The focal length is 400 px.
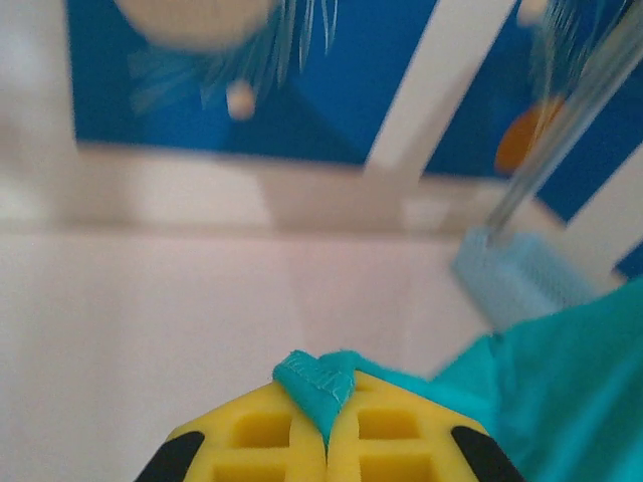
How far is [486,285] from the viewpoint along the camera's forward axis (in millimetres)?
677

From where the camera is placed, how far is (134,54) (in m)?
0.429

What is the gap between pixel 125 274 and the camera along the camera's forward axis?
51.1cm

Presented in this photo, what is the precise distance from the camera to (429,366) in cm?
56.1

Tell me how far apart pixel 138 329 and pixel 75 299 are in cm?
8.3

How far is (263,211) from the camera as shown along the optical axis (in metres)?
0.648

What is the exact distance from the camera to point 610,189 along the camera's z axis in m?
0.707

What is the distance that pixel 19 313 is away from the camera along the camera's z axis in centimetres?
42.9

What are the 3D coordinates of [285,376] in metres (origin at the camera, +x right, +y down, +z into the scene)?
(-0.007, 0.028, 0.081)

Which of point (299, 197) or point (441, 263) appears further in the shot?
point (441, 263)

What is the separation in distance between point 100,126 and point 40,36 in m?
0.103

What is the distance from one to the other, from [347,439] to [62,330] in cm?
47.3

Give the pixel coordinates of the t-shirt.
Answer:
(563, 392)

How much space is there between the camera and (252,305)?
54.1cm

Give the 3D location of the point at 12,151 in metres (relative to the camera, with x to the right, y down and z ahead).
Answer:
(-0.357, -0.103, 0.451)

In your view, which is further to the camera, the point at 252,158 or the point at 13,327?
the point at 252,158

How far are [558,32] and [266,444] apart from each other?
2.470 ft

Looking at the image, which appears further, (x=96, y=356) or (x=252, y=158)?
(x=252, y=158)
